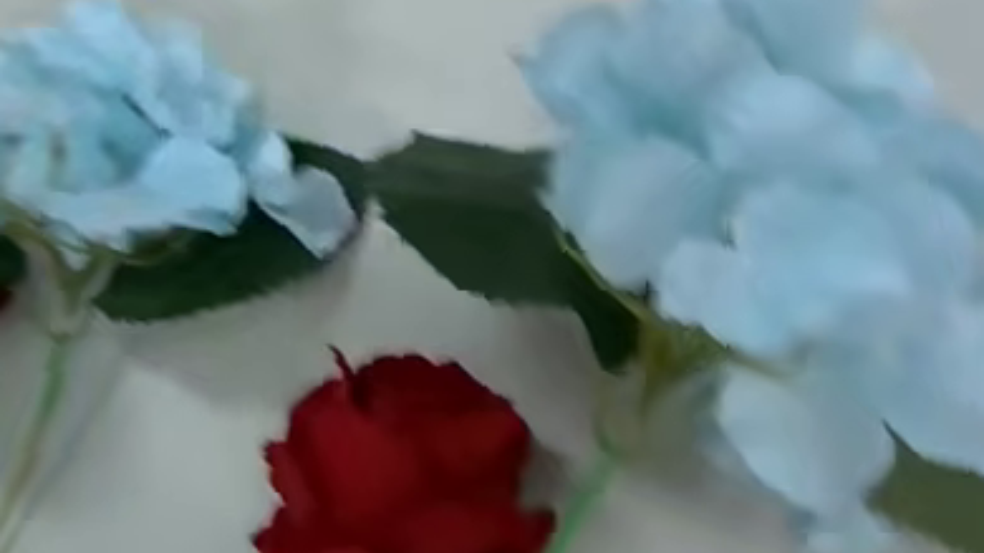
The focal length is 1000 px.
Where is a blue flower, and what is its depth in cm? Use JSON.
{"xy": [763, 162], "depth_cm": 17.1}
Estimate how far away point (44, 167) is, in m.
0.316
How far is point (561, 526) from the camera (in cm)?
29.0
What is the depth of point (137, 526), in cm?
35.3
